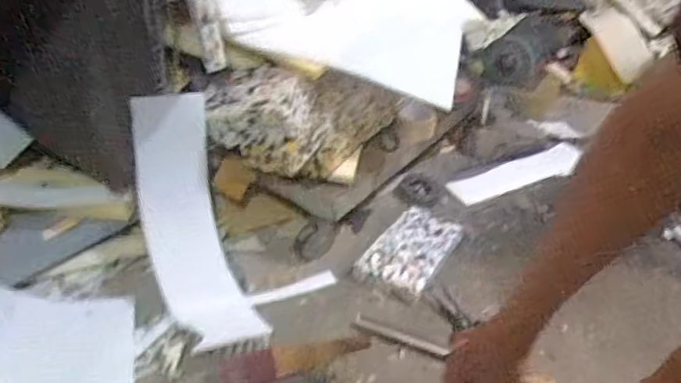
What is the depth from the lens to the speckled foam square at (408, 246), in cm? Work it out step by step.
Edge pixels: (354, 273), (462, 227)
Physical size across the line of sight ≈ 27.1 cm
Size in the image = √((462 − 354)² + (273 − 227)²) = 117 px
Focal length ≈ 560 px
Distance from the camera = focal length × physical size / size in the image = 560 × 27.1 / 117 = 129.7 cm
